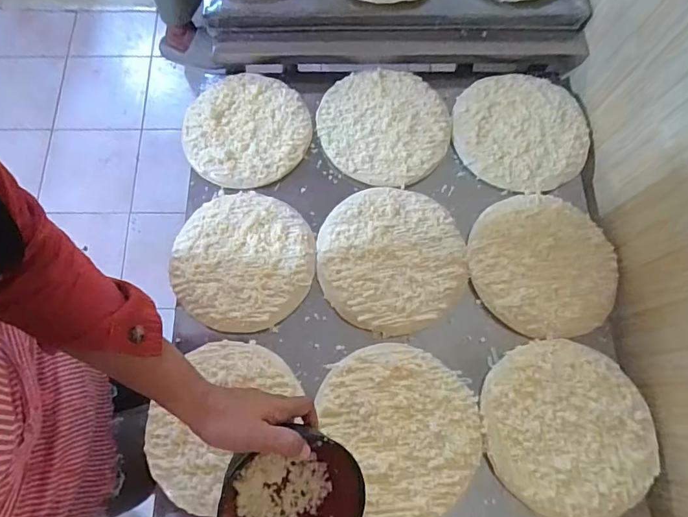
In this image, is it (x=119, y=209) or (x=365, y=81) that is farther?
(x=119, y=209)

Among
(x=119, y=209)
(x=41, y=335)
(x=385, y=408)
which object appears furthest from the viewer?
(x=119, y=209)

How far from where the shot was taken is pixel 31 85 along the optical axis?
1.612m

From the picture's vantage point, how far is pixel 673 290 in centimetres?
62.3

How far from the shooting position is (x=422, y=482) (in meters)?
0.576

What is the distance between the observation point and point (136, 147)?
1.502 m

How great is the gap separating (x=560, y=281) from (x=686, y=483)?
26.3 cm

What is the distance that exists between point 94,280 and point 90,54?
5.406ft

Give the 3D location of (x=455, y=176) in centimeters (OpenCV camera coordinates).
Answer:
(16.7, -12.7, 73.9)

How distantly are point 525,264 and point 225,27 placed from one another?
58.0 centimetres

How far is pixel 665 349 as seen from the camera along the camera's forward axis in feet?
2.084

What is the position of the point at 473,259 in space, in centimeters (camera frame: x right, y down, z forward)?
(17.6, 0.1, 67.9)

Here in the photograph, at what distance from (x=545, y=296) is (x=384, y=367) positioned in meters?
0.240

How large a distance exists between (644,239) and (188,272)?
613 millimetres

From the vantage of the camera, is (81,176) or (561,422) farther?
(81,176)

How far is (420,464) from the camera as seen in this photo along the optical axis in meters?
0.583

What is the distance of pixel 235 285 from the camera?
2.069ft

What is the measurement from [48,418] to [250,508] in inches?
10.42

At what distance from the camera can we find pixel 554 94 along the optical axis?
78.6 cm

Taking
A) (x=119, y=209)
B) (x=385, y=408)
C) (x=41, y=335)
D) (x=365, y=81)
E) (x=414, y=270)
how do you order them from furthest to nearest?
1. (x=119, y=209)
2. (x=365, y=81)
3. (x=414, y=270)
4. (x=385, y=408)
5. (x=41, y=335)

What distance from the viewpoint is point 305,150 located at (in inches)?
28.36

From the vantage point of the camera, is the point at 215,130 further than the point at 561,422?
Yes

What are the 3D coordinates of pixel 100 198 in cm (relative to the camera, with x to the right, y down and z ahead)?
(-79.1, -19.5, 143.2)
